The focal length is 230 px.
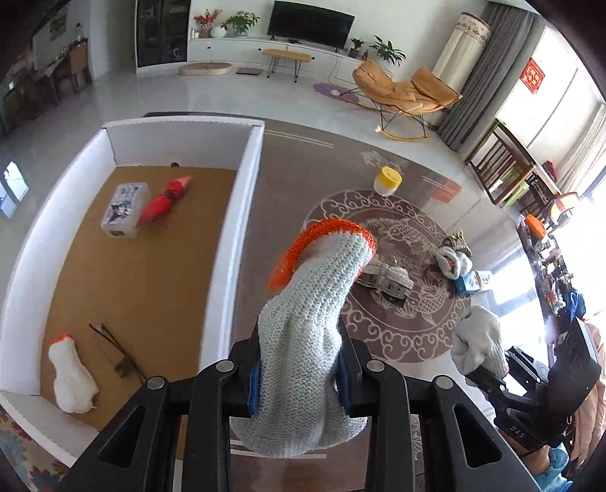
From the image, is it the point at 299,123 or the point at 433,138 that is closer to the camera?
the point at 299,123

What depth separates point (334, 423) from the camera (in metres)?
0.077

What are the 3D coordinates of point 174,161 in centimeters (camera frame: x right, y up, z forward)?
(-22.8, 18.8, 36.0)

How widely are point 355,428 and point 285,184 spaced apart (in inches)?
15.43

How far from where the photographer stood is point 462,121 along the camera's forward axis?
172.5cm

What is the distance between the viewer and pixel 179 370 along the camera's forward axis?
230 millimetres

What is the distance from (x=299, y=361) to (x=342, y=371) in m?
0.017

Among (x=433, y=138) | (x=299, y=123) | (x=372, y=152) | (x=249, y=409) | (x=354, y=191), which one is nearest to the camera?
(x=249, y=409)

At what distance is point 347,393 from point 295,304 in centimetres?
4.2

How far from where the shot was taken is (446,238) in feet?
1.443

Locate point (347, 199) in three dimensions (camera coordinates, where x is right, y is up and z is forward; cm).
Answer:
(9.5, 11.9, 42.0)

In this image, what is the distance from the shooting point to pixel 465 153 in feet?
6.204

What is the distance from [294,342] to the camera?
0.087 meters

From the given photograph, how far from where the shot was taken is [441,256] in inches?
14.35

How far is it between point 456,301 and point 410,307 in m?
0.127

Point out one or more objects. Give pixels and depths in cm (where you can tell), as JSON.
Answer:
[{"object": "white cardboard box", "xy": [242, 212], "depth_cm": 24.1}, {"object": "grey-white knitted work glove", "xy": [307, 341], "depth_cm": 8.7}, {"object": "clear lidded plastic case", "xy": [125, 210]}]

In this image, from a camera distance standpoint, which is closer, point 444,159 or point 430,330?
point 430,330

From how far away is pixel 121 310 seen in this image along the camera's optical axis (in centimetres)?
24.2
